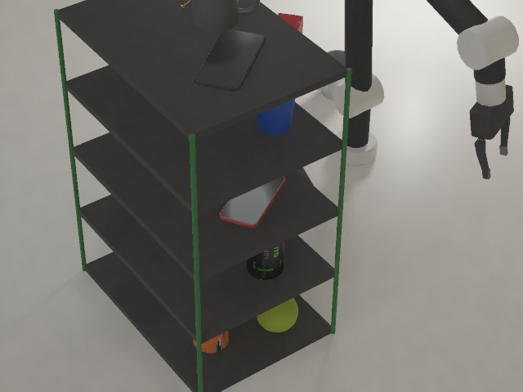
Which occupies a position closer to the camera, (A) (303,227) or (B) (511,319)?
(A) (303,227)

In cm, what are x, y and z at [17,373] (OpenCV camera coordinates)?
(-44.4, 32.3, 240.5)

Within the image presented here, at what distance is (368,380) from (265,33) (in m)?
0.669

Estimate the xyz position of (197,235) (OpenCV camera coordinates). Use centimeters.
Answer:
(-10.2, 6.3, 209.3)

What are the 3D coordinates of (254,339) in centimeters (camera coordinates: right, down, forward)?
(-1.3, 26.7, 245.6)

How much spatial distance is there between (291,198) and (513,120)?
0.879 meters

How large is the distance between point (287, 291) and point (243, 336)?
16.9cm

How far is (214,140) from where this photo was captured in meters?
2.196

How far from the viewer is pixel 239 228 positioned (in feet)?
7.382

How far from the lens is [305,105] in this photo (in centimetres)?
303.5

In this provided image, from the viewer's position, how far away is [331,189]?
2807 mm

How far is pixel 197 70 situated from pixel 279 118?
17.4cm

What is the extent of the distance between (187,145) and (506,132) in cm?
67.6

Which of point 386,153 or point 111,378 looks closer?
point 111,378

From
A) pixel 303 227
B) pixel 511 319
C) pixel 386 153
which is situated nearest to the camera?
pixel 303 227

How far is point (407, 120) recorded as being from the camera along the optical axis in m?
2.995

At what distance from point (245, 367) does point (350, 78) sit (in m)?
0.605

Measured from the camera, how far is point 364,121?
2.819 m

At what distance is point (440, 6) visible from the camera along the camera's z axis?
2.393 m

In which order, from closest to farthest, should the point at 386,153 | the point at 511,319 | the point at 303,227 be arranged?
the point at 303,227, the point at 511,319, the point at 386,153

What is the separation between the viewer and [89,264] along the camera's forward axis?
2607mm

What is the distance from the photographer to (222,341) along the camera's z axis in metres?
2.416
